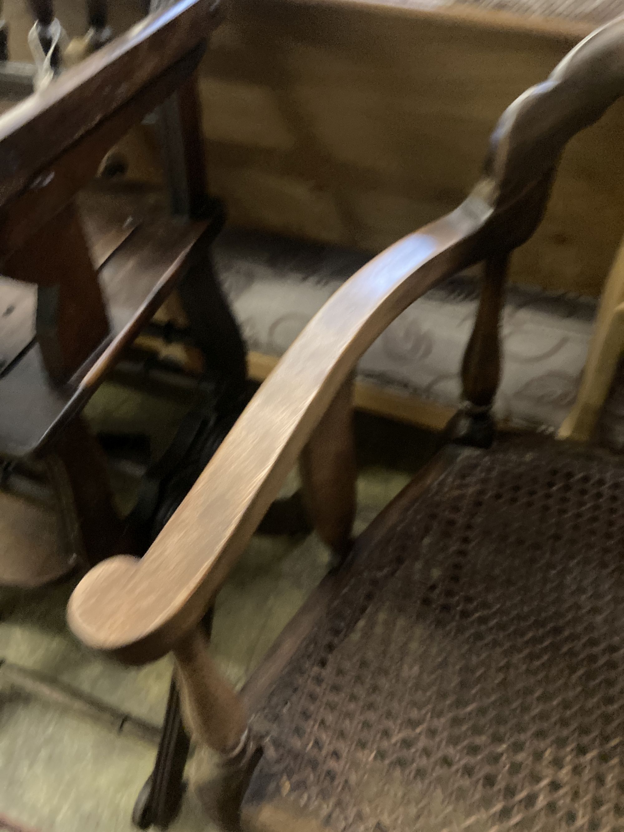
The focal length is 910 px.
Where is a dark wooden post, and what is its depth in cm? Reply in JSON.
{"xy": [483, 358], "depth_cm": 86.0}
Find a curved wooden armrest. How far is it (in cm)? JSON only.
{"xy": [261, 451], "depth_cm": 62.3}
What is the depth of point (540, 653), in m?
0.772
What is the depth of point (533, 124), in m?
0.704
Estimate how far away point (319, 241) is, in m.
1.238
